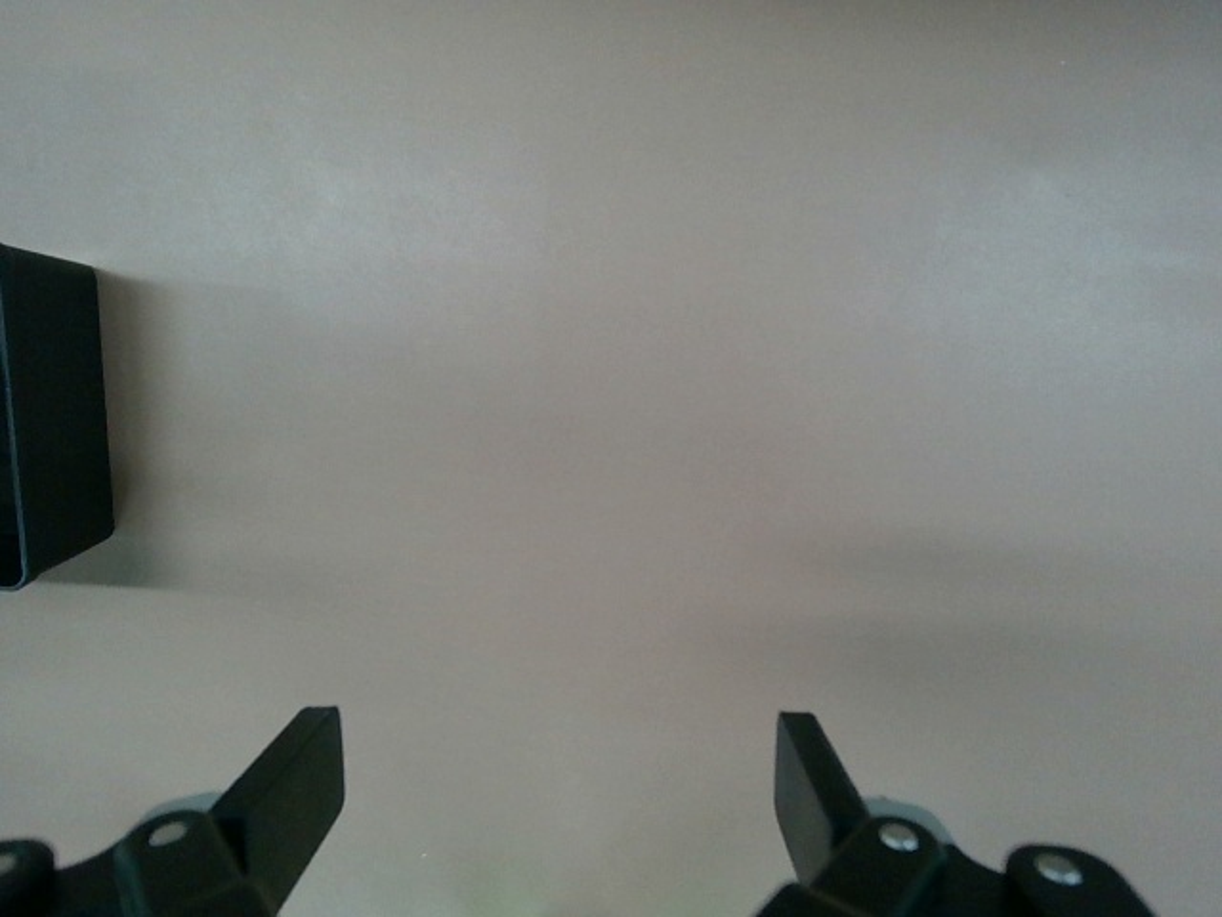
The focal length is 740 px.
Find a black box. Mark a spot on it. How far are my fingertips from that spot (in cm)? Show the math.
Where the fingertips would meet: pixel (567, 730), depth ~ 16.4 cm
Black box: pixel (58, 511), depth ~ 53.1 cm
Ahead = object depth - fingertip depth = 53.1 - 16.4 = 36.7 cm
Right of the fingertips ~ -39.4 cm
Down from the fingertips ~ -2.4 cm
Total distance = sqrt(ahead**2 + right**2 + down**2) = sqrt(36.7**2 + (-39.4)**2 + (-2.4)**2) = 53.9 cm
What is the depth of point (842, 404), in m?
0.572
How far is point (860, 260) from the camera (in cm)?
55.3
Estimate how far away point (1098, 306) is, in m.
0.553
